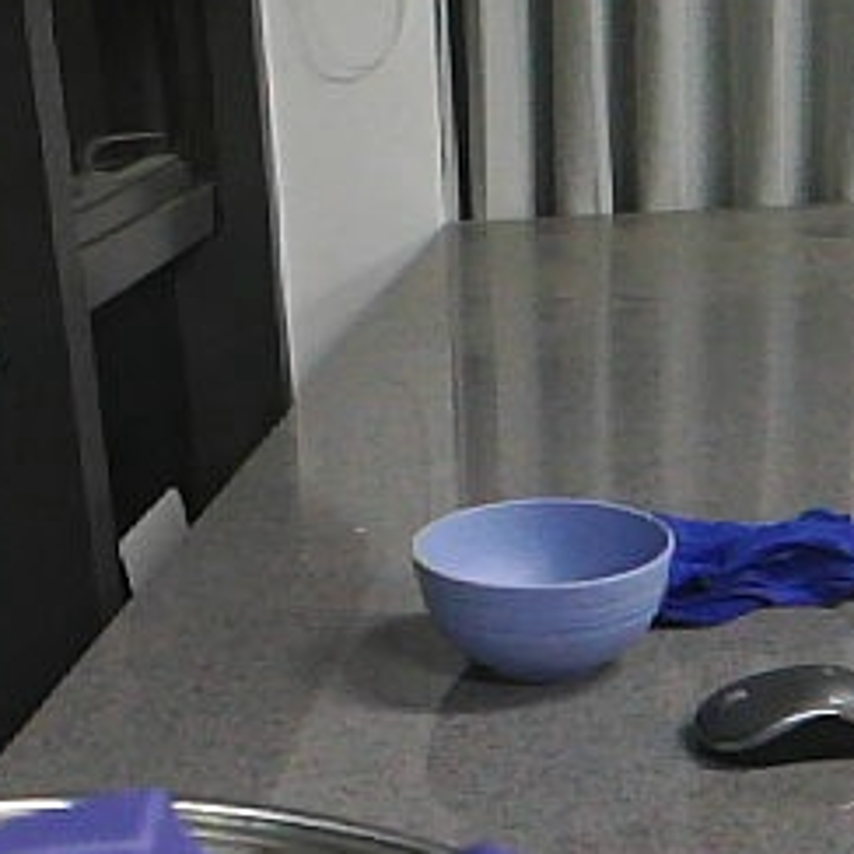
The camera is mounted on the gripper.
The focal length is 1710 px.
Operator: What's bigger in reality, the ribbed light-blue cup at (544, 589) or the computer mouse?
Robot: ribbed light-blue cup
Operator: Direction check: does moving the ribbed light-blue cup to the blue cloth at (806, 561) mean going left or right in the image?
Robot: right
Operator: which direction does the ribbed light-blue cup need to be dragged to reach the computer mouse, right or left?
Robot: right
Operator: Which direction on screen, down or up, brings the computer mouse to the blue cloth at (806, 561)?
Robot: up
